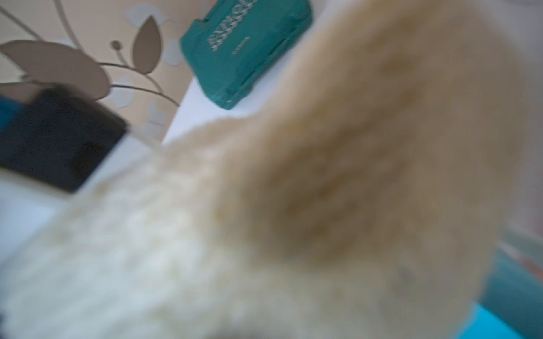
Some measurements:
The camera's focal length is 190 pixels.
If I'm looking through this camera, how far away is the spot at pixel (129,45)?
386 millimetres
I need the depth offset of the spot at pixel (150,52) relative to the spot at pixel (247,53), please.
81 millimetres
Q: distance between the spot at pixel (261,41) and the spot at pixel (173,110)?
311 millimetres
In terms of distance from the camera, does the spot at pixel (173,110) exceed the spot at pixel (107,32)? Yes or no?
yes
